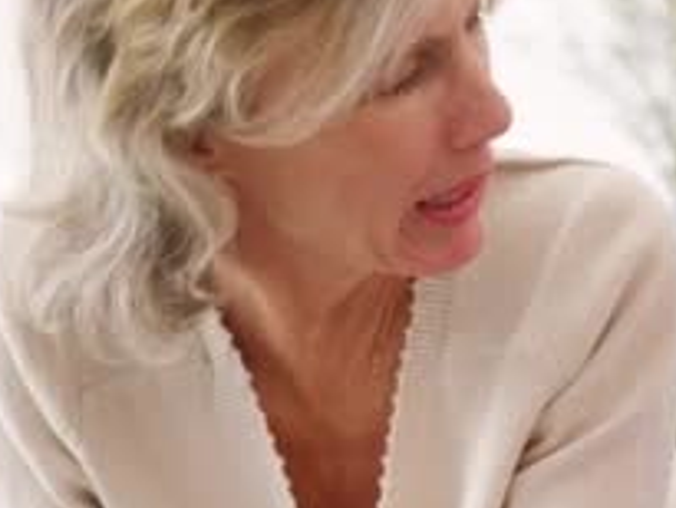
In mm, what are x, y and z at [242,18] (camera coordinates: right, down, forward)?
(-55, -138, 1095)

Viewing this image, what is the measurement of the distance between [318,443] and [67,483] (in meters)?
0.18

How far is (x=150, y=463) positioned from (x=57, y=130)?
0.23 meters

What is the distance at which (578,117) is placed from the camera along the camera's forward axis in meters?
2.44

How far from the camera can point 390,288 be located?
4.17ft

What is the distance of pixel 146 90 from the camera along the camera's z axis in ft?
3.79

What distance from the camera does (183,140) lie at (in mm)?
1192

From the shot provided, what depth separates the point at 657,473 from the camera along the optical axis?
1.14 meters

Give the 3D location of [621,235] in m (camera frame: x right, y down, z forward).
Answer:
(0.18, -0.01, 1.19)

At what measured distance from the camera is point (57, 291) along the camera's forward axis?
117 cm

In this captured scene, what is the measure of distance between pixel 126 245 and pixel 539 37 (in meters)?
1.39

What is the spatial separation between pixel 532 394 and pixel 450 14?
24cm

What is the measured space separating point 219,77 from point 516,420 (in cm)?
28

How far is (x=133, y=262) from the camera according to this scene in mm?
1168

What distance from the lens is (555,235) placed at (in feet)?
3.94

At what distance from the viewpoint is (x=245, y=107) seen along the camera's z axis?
3.72 feet

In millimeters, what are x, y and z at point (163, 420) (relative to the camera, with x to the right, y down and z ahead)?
(-112, 108, 1189)

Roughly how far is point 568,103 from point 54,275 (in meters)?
1.37
